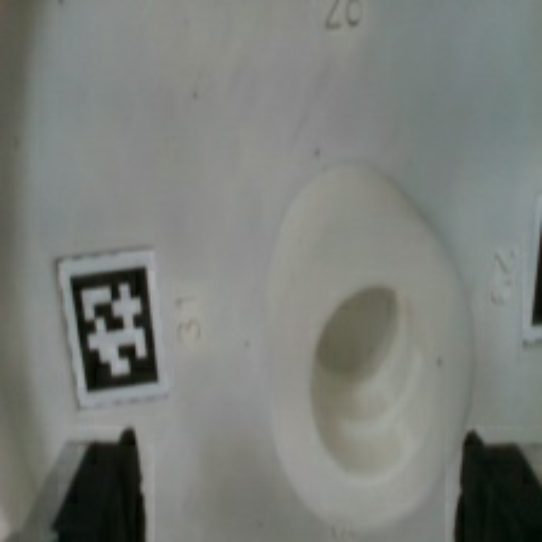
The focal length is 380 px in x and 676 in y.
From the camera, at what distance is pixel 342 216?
76 mm

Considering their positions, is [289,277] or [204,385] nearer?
[289,277]

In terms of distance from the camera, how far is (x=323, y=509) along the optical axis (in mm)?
85

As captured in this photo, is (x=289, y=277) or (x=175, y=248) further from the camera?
(x=175, y=248)

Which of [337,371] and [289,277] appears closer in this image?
[289,277]

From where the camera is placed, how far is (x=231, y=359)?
106 mm

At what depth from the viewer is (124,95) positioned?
92 millimetres

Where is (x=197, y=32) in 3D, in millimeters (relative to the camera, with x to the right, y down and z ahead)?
(-18, -31, 90)

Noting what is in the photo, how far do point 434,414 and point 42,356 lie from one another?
0.331 ft

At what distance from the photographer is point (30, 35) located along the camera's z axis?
3.51 inches

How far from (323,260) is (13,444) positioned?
9.3 centimetres

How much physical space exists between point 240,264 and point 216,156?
17 mm

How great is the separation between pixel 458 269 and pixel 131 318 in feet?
0.290

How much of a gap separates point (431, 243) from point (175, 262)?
0.062 meters

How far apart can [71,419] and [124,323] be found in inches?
0.94

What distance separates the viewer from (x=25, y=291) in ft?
0.332

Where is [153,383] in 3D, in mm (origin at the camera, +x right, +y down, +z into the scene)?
(-34, 18, 107)

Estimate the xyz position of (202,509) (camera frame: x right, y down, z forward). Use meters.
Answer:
(-0.022, 0.041, 0.115)

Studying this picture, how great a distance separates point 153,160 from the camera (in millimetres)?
95

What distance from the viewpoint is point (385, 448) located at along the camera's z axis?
0.294 ft

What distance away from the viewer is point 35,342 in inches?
4.10
